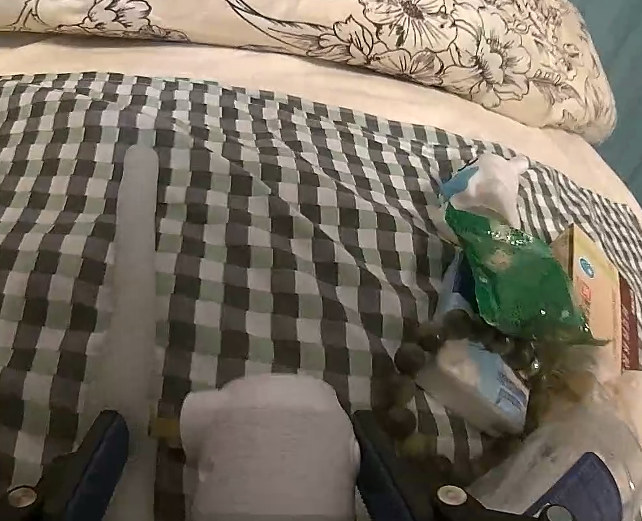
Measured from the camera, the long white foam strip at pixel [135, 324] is 122 millimeters away.
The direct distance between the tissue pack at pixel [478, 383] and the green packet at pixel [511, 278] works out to 44 millimeters.
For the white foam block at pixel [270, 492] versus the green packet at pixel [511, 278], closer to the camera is the white foam block.
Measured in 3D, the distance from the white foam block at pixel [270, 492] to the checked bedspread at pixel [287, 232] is 116 millimeters.
